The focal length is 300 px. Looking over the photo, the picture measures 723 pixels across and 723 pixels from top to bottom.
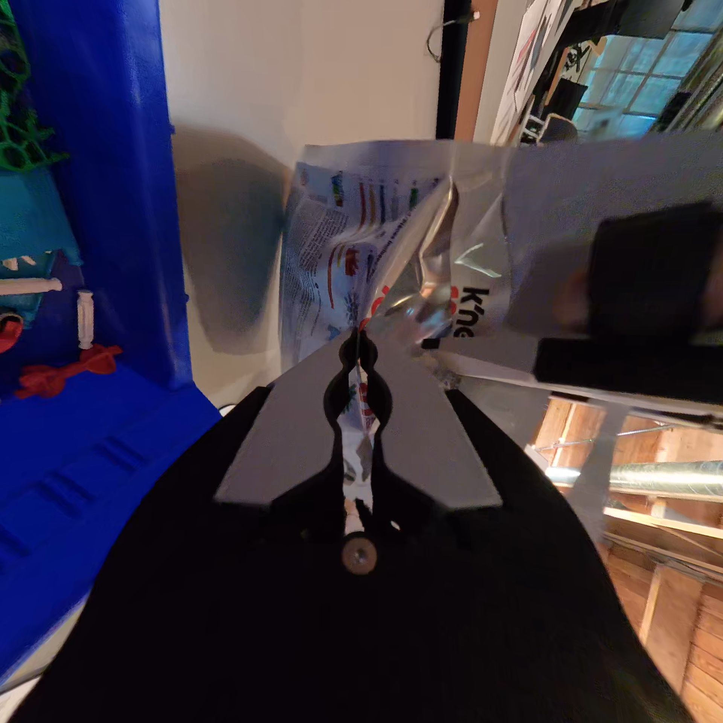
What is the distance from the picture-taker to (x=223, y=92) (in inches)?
7.31

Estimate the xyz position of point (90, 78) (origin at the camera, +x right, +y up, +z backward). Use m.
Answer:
(-0.093, 0.097, -0.104)

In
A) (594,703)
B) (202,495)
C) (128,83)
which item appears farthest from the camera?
(128,83)

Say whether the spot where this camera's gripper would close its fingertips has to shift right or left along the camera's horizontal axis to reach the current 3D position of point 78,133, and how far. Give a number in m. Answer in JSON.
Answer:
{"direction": "left", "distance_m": 0.108}

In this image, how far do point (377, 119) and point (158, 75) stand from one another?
1.001ft

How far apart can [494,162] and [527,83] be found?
3.014ft

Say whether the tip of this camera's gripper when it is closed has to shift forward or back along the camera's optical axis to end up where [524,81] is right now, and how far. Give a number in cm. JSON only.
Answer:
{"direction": "forward", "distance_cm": 54.3}

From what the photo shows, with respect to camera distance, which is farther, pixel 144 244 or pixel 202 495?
pixel 144 244

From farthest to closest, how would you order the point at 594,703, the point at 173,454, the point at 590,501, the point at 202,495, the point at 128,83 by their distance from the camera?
the point at 173,454, the point at 590,501, the point at 128,83, the point at 202,495, the point at 594,703

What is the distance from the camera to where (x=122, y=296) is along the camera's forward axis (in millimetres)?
155

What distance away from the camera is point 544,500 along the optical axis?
0.064 meters

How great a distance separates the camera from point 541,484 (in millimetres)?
67

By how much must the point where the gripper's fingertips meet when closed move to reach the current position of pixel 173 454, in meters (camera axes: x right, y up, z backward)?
(-0.099, -0.064, -0.007)

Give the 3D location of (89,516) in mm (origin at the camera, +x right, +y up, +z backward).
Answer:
(-115, -66, -128)

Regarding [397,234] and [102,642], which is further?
[397,234]

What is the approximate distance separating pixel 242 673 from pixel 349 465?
143mm

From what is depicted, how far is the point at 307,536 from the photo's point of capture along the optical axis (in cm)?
7.3

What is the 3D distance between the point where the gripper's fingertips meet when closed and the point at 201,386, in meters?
0.189

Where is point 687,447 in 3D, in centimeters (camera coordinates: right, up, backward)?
(307.3, -80.9, -286.4)

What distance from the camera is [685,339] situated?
0.076 meters

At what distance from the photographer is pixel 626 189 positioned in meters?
0.109

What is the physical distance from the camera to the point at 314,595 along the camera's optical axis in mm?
47

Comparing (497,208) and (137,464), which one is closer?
(497,208)

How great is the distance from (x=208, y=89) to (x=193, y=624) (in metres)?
0.247

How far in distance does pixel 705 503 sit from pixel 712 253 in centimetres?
410.6

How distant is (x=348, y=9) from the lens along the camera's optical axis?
9.64 inches

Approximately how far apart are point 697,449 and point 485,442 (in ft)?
13.815
